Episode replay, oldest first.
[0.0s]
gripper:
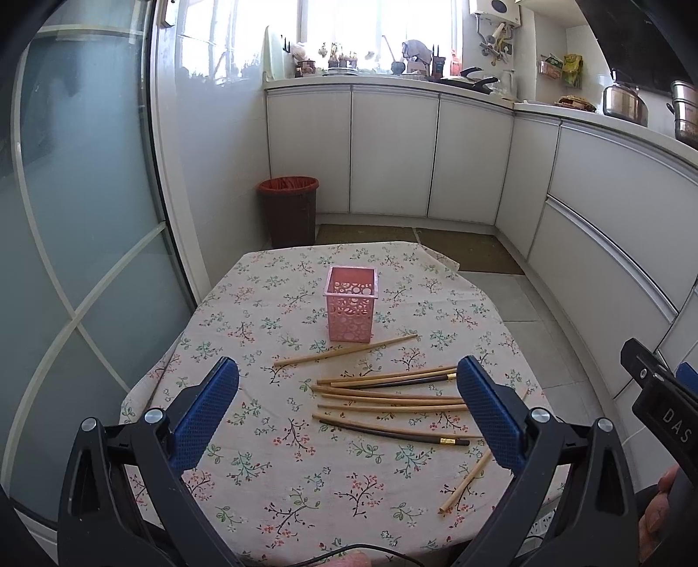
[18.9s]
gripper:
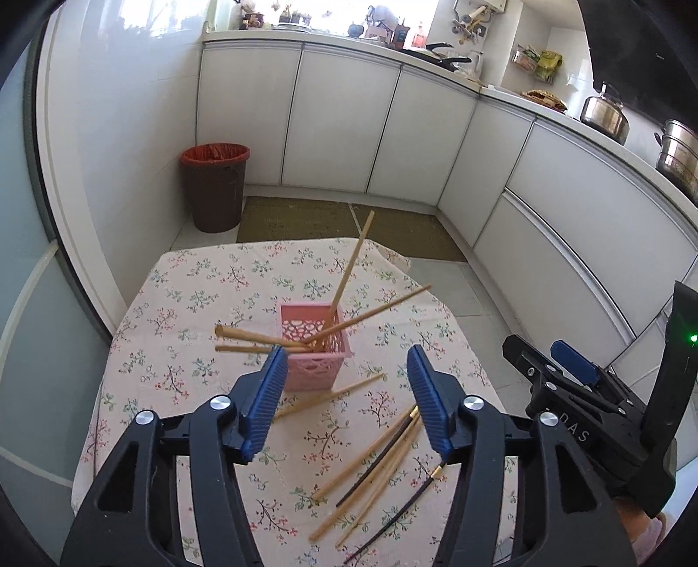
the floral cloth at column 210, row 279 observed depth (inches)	17.1
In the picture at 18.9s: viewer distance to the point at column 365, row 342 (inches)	16.5
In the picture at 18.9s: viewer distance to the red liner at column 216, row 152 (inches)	34.9
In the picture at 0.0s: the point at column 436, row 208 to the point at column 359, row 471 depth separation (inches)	41.2
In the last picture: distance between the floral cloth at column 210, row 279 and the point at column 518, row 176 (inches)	40.3
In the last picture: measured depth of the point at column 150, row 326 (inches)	13.4
